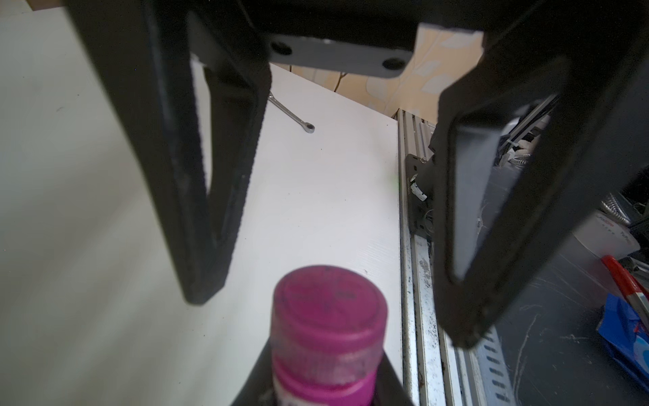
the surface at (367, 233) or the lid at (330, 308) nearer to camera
The lid at (330, 308) is closest.

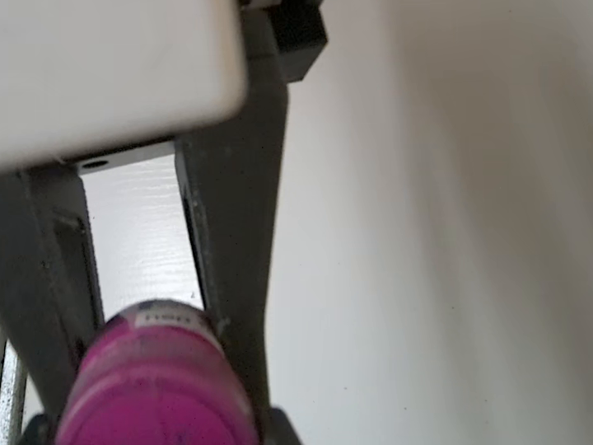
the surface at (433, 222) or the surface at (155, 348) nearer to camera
The surface at (155, 348) is closest.

